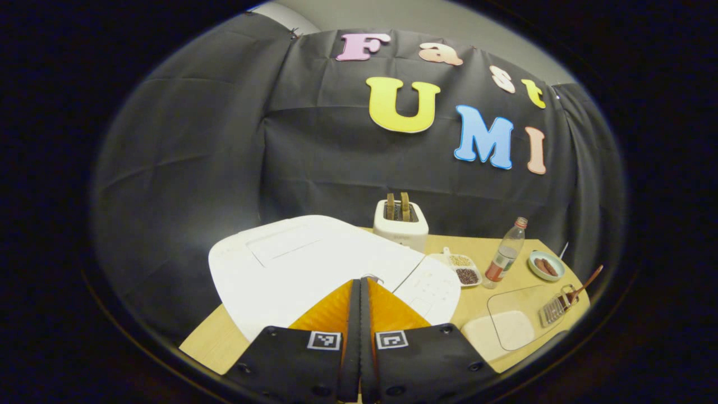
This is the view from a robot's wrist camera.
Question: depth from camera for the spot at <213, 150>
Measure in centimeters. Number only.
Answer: 55.2

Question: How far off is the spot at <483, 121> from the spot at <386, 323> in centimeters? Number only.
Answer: 96.5

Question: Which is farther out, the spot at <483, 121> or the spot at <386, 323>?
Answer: spot at <483, 121>

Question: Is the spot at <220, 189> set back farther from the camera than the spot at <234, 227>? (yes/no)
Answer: No

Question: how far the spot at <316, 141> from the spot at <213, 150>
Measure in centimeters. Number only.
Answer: 49.7

